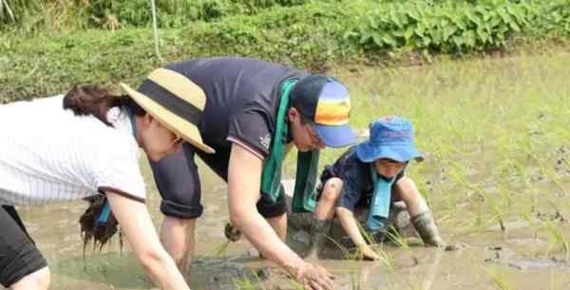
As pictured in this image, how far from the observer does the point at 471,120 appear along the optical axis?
6070mm

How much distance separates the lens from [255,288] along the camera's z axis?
3.67 meters

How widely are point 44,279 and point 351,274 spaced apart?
130cm

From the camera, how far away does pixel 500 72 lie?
827cm

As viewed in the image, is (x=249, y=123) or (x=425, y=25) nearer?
(x=249, y=123)

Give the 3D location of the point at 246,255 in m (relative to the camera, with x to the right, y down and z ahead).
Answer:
(-0.17, 0.49, 4.18)

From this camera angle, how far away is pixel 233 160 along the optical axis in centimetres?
326

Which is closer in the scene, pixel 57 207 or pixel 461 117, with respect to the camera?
pixel 57 207

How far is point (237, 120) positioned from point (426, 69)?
5.83 metres

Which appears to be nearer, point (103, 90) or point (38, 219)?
point (103, 90)

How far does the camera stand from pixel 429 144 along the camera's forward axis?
5406mm

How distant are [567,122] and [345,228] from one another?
6.82ft

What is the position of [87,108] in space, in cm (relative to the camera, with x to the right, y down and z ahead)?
(-58, -11, 274)

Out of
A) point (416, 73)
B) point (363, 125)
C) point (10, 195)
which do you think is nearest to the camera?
point (10, 195)

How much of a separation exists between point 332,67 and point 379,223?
5.30 m

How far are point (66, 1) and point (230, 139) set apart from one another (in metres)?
8.02

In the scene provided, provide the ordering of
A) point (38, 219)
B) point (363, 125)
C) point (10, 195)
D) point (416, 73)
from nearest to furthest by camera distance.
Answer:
point (10, 195)
point (38, 219)
point (363, 125)
point (416, 73)

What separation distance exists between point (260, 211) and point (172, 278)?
1282mm

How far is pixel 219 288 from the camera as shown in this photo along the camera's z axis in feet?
12.3

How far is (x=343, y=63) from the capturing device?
367 inches

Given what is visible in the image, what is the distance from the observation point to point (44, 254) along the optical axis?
434cm

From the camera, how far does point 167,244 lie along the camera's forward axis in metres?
3.61

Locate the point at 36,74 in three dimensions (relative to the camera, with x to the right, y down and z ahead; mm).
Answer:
(-2316, -655, 8766)
